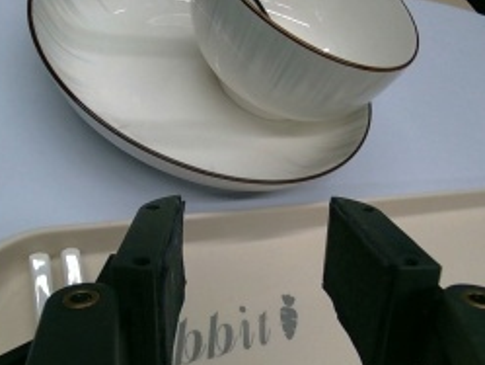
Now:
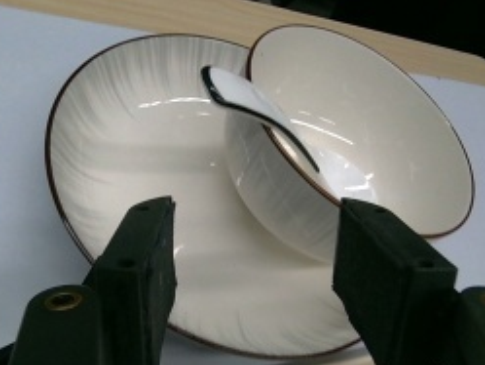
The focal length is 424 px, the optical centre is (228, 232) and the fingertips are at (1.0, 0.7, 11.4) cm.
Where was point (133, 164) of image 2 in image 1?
[111, 48]
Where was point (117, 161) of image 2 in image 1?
[97, 44]
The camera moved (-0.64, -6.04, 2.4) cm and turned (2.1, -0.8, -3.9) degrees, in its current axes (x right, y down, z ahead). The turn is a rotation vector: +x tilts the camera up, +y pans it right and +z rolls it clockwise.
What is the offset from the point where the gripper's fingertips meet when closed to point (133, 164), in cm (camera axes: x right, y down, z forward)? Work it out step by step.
In image 1: (111, 48)
Lens distortion: small
With the camera's turn undone = (111, 48) rotated by (-2.1, 0.8, 3.9) degrees = (131, 60)
Disparity in y = 60 - 164 = -104 px
Pixels from centre = 60 - 232 = -172 px
Depth = (focal length * move down - pixels from centre * move ahead) / disparity = (424 * (-6.04) - (-172) * 2.4) / (-104) = (-2560.96 - (-412.8)) / (-104) = -2148.16 / (-104) = 20.7 cm
Right of the camera = (x - centre x) * depth / focal length = (133 - 228) * 20.7 / 424 = -4.6 cm
Down from the camera = (y - centre y) * depth / focal length = (164 - 232) * 20.7 / 424 = -3.3 cm
From the fingertips = (right, down, depth) - fingertips = (-4.6, -3.3, 20.7) - (1.0, 0.7, 11.4) = (-5.6, -4.0, 9.3) cm
If I closed now, would that point be between the fingertips? no
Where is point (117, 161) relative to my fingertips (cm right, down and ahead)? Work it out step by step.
In image 1: (97, 44)
Lens distortion: small
With the camera's turn undone = (97, 44) rotated by (-2.1, 0.8, 3.9) degrees = (118, 55)
Disparity in y = 55 - 161 = -106 px
Pixels from centre = 55 - 232 = -177 px
Depth = (focal length * move down - pixels from centre * move ahead) / disparity = (424 * (-6.04) - (-177) * 2.4) / (-106) = (-2560.96 - (-424.8)) / (-106) = -2136.16 / (-106) = 20.2 cm
Right of the camera = (x - centre x) * depth / focal length = (117 - 228) * 20.2 / 424 = -5.3 cm
Down from the camera = (y - centre y) * depth / focal length = (161 - 232) * 20.2 / 424 = -3.4 cm
From the fingertips = (right, down, depth) - fingertips = (-5.3, -3.4, 20.2) - (1.0, 0.7, 11.4) = (-6.3, -4.1, 8.8) cm
If I closed now, would that point be between the fingertips? no
